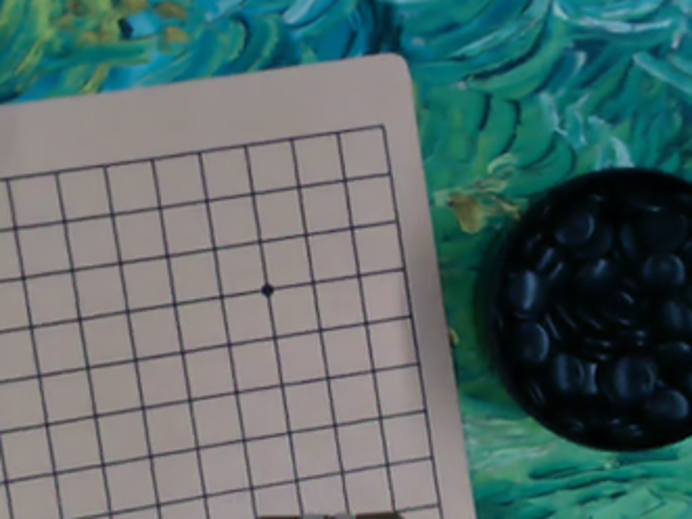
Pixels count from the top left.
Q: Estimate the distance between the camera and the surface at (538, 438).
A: About 47.4 cm from the camera.
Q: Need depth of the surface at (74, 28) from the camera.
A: 45.5 cm.
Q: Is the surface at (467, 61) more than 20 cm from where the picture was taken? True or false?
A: True.
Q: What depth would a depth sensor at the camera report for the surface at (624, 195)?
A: I'd say 43.7 cm.
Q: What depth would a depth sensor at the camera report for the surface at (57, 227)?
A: 45.4 cm, roughly.
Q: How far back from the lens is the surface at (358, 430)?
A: Its depth is about 46.6 cm.
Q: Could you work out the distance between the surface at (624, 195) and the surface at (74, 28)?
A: Somewhere around 27.1 cm.
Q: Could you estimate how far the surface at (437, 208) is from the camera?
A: Its depth is about 47.0 cm.
